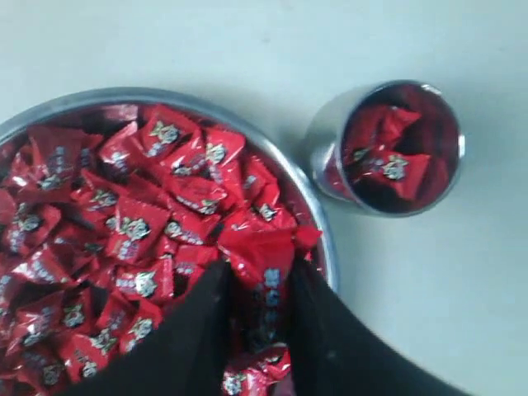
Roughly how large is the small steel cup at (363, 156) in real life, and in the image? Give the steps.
Real size: about 8.3 cm
Endpoints: (307, 169), (461, 134)
Size in the image = sqrt((461 - 307)^2 + (169 - 134)^2) = 158 px
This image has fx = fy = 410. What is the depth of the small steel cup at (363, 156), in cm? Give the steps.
Depth = focal length * real size / size in the image = 410 * 8.3 / 158 = 21.5 cm
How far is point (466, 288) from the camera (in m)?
0.294
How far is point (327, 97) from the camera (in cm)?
27.2
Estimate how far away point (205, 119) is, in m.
0.228
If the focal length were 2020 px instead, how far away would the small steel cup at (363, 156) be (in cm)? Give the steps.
Depth = focal length * real size / size in the image = 2020 * 8.3 / 158 = 106.1 cm
